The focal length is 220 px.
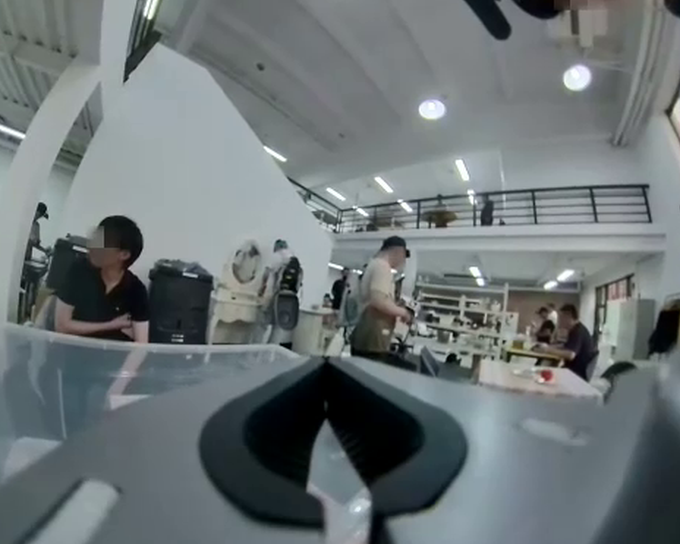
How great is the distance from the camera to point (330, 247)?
435.5cm

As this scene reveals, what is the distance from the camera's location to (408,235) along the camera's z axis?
16.880 ft

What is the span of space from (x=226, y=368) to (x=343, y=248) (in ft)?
19.808

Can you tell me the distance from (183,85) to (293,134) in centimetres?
509.8

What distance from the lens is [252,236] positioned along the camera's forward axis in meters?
2.930

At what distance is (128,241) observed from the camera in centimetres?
66.8

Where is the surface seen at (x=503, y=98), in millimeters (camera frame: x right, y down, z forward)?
(4115, -4049, 3773)

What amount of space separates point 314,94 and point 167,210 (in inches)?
204.87

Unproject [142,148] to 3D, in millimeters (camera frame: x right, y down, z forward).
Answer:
(-2144, -1306, 1637)

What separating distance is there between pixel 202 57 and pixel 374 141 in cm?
558.3

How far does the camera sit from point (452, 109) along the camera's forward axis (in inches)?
180.50

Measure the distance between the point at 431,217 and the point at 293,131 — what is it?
509.2 cm

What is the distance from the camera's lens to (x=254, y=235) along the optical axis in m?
2.951

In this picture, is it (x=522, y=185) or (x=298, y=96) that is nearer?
(x=298, y=96)

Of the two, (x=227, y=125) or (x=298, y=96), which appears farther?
(x=298, y=96)

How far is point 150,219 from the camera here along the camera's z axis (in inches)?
72.29

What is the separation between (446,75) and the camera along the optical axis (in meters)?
3.722

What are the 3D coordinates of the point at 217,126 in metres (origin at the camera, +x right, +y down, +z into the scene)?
(-1.610, -1.912, 2.288)

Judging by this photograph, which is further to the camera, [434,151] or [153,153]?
[434,151]

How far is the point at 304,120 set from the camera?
579.8 cm

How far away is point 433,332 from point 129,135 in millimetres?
6519

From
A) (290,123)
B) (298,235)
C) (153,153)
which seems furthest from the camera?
(290,123)

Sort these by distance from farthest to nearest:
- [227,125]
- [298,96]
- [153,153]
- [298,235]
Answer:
[298,96] > [298,235] > [227,125] > [153,153]
